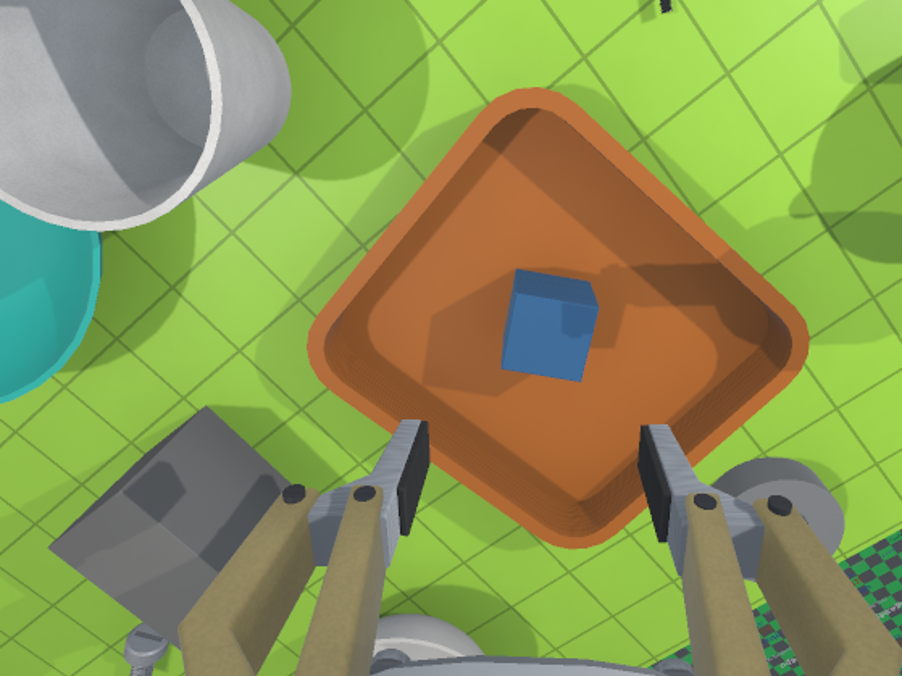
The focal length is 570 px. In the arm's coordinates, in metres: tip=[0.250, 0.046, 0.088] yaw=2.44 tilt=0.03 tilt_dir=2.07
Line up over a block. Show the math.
Block: at (549, 325)
Going straight down, the gripper lands at: (528, 317)
Gap right in the picture: about 0.008 m
Gap up in the picture: about -0.004 m
Picture right, in the arm's axes = (cos(yaw), sin(yaw)) = (cos(2.44), sin(2.44)) = (-0.764, 0.645)
Picture up, in the arm's axes = (-sin(yaw), cos(yaw)) = (-0.645, -0.764)
Move = gap right * picture right + gap up * picture up = 0.008 * (-0.764, 0.645) + (-0.004) * (-0.645, -0.764) = (-0.004, 0.008) m
Goal = tip + move = (0.250, 0.046) + (-0.004, 0.008) = (0.246, 0.054) m
Distance to move = sqrt((-0.004)^2 + 0.008^2) = 0.009 m
Lined up to begin with (within 0.02 m)? 0.009 < 0.02, so yes
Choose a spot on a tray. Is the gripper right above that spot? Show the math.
Tray: at (643, 344)
Going straight down, the gripper lands at: (528, 317)
Gap right in the picture: about 0.057 m
Gap up in the picture: about -0.029 m
Picture right, in the arm's axes = (cos(yaw), sin(yaw)) = (cos(2.44), sin(2.44)) = (-0.764, 0.645)
Picture up, in the arm's axes = (-sin(yaw), cos(yaw)) = (-0.645, -0.764)
Move = gap right * picture right + gap up * picture up = 0.057 * (-0.764, 0.645) + (-0.029) * (-0.645, -0.764) = (-0.025, 0.059) m
Goal = tip + move = (0.250, 0.046) + (-0.025, 0.059) = (0.225, 0.105) m
Distance to move = sqrt((-0.025)^2 + 0.059^2) = 0.064 m
Lined up (within 0.02 m)? 0.064 >= 0.02, so no
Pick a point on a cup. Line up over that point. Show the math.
Cup: at (118, 73)
Going straight down, the gripper lands at: (528, 317)
Gap right in the picture: about -0.167 m
Gap up in the picture: about 0.097 m
Picture right, in the arm's axes = (cos(yaw), sin(yaw)) = (cos(2.44), sin(2.44)) = (-0.764, 0.645)
Picture up, in the arm's axes = (-sin(yaw), cos(yaw)) = (-0.645, -0.764)
Move = gap right * picture right + gap up * picture up = -0.167 * (-0.764, 0.645) + 0.097 * (-0.645, -0.764) = (0.065, -0.182) m
Goal = tip + move = (0.250, 0.046) + (0.065, -0.182) = (0.315, -0.136) m
Distance to move = sqrt(0.065^2 + (-0.182)^2) = 0.193 m
Lined up to begin with (within 0.02 m)? 0.193 >= 0.02, so no
